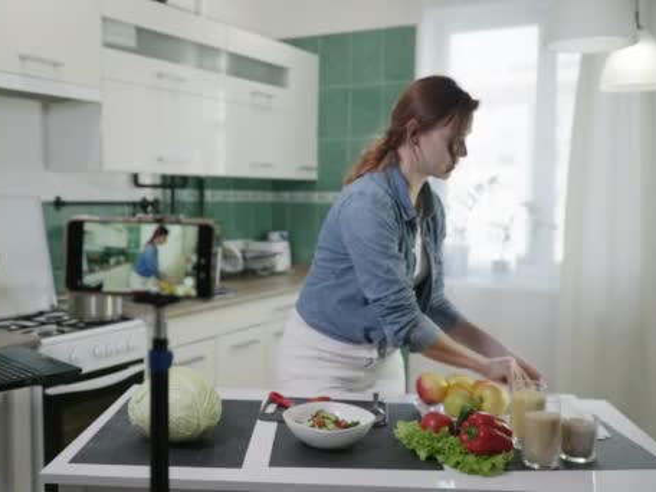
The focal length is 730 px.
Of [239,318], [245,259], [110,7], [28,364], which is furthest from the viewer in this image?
[245,259]

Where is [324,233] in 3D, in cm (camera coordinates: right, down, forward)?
(-1, -3, 187)

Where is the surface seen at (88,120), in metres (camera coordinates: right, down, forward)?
(-0.88, -0.46, 2.65)

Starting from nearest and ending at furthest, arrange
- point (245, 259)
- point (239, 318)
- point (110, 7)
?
point (110, 7) < point (239, 318) < point (245, 259)

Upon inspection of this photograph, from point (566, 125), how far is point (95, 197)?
2.11 meters

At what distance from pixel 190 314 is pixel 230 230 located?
3.94 ft

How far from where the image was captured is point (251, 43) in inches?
136

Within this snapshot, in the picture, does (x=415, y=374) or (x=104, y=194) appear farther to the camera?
(x=415, y=374)

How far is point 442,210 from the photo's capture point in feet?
6.81

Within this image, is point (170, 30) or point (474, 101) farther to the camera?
point (170, 30)

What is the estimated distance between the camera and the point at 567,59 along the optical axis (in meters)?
3.35

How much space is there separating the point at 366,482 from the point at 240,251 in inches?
101

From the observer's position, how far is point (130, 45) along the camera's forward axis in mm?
2768

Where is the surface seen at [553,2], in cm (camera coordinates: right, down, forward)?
(63, -68, 205)

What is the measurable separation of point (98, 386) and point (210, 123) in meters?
1.36

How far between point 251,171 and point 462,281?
118 centimetres

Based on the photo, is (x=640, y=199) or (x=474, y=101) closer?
(x=474, y=101)

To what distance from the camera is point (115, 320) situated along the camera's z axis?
2.47 m

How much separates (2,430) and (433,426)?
134cm

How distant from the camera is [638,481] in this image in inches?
50.0

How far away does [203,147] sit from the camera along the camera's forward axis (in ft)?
10.4

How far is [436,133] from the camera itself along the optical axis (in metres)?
1.80

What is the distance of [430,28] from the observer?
366cm
